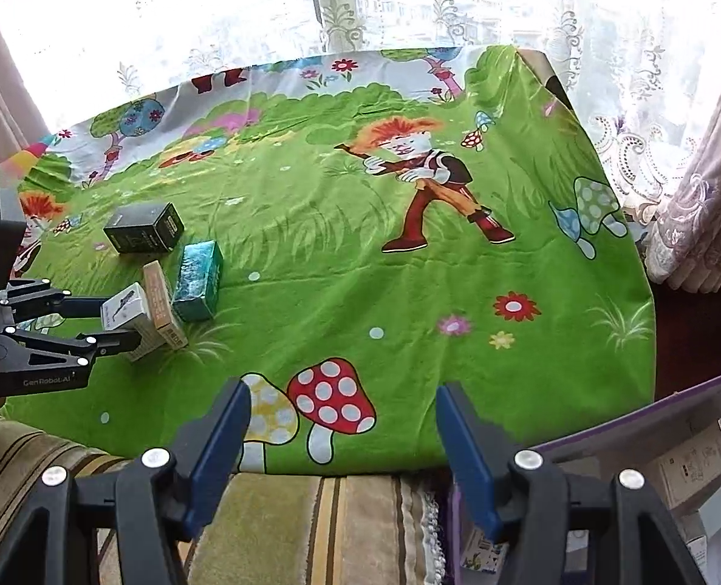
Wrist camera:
Is the spot at pixel (586,306) more than 10 centimeters from where the picture was taken? Yes or no?
Yes.
Is the spot at pixel (245,154) more than 31 centimeters from where the picture was taken? Yes or no?
Yes.
Is the spot at pixel (344,190) more than 18 centimeters from where the picture was taken? Yes or no?
Yes.
